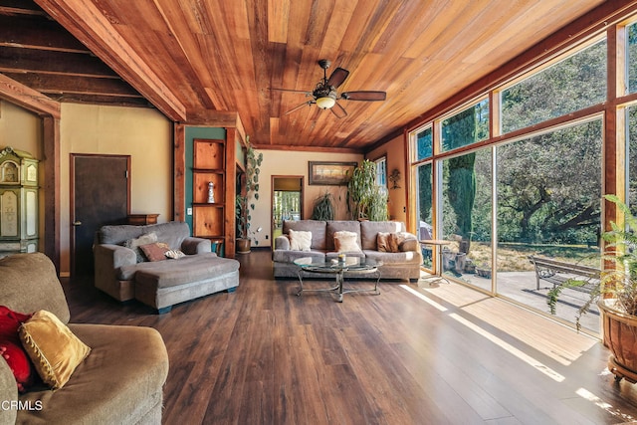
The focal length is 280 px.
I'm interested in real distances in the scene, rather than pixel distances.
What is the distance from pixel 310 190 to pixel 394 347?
5.73 m

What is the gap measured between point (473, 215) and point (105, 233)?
5017 millimetres

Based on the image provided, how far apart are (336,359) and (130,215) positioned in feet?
13.8

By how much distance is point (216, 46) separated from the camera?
2.90 metres

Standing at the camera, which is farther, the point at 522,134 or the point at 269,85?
the point at 269,85

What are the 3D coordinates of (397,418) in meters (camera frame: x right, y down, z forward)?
(0.43, 1.12, 1.51)

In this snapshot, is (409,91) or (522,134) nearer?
(522,134)

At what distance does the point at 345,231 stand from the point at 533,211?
8.99 feet

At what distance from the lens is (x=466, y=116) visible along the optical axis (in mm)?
4156

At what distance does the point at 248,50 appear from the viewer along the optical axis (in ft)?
9.75

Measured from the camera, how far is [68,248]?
4.42 metres

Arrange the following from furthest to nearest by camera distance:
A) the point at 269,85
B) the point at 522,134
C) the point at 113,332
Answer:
the point at 269,85 → the point at 522,134 → the point at 113,332

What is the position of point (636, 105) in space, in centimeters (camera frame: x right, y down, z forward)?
(257, -87, 224)

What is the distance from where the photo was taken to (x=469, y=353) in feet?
7.22

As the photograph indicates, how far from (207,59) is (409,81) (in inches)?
99.3

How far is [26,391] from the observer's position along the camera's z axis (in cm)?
108

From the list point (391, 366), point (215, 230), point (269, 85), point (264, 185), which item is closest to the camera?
point (391, 366)

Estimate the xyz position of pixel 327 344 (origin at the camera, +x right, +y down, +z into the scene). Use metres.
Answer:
(0.08, 1.11, 2.33)

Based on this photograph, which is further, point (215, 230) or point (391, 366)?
point (215, 230)

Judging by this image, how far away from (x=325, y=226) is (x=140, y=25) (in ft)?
12.4

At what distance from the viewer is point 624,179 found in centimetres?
233

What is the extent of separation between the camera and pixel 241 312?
3053 mm

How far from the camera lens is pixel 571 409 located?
160cm
